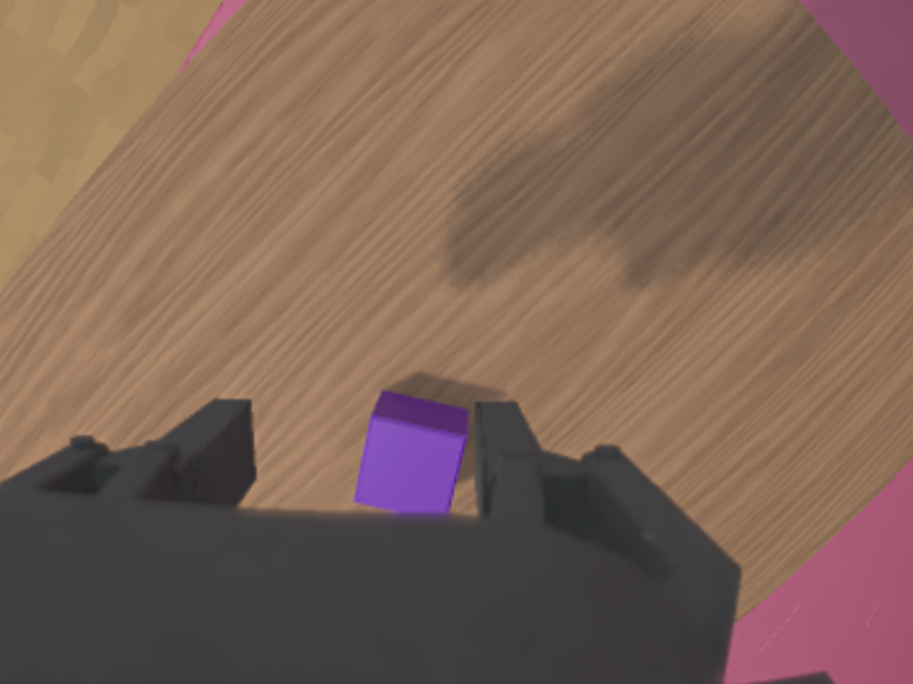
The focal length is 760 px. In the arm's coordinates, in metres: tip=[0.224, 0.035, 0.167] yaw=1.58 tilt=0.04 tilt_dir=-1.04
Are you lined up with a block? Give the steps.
Block: pixel (411, 454)
Where the gripper would land: (407, 338)
Offset right in the image ~ 0.004 m
Offset up in the image ~ -0.034 m
Image right, in the arm's axes = (cos(yaw), sin(yaw)) = (cos(1.58), sin(1.58)) = (-0.009, 1.000)
Image up, in the arm's axes = (-sin(yaw), cos(yaw)) = (-1.000, -0.009)
Move = offset right * image right + offset up * image up = 0.004 * (-0.009, 1.000) + (-0.034) * (-1.000, -0.009) = (0.034, 0.004) m
Target = tip + move = (0.224, 0.035) + (0.034, 0.004) = (0.258, 0.039) m
Distance to move = sqrt(0.034**2 + 0.004**2) = 0.034 m
Lined up (within 0.02 m)? 0.034 >= 0.02, so no
